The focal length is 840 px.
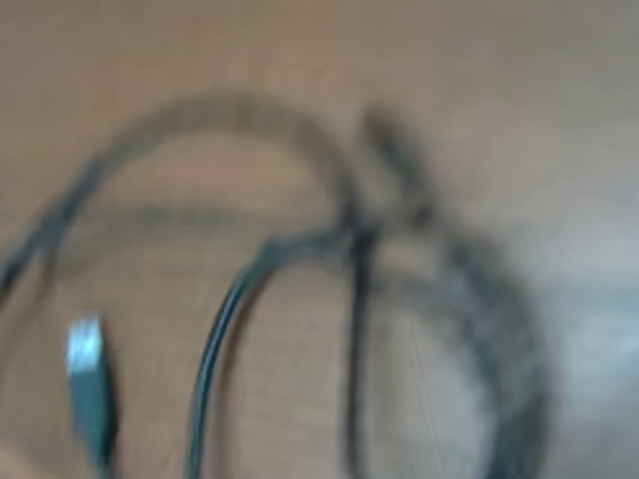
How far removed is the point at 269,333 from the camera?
0.965ft

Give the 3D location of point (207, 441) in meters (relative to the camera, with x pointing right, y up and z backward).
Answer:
(-0.039, -0.071, -0.297)

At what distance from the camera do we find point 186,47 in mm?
333

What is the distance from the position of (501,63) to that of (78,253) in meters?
0.177

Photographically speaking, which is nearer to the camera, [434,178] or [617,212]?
[617,212]

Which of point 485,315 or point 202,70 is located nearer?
point 485,315

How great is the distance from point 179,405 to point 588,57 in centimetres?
18.5

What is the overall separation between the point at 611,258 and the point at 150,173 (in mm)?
176

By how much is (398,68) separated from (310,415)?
0.123m

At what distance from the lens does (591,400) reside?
0.244 metres

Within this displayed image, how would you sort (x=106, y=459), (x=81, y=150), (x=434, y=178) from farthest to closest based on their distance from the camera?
(x=81, y=150)
(x=106, y=459)
(x=434, y=178)

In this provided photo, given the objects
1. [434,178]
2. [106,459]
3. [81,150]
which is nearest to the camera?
[434,178]

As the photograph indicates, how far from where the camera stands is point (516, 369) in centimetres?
25.5

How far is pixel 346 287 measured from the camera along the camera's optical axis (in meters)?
0.285

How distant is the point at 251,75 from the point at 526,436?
0.164 meters

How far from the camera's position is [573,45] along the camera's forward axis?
0.875ft

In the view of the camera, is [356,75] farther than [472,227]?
Yes

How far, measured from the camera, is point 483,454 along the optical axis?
0.255m

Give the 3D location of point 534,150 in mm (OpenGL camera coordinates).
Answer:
(70, 29, -266)

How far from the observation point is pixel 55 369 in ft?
1.087

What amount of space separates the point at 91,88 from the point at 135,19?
0.033 m

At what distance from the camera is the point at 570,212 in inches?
10.12

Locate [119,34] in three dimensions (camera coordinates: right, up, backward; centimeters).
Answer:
(-7.9, 8.2, -34.9)
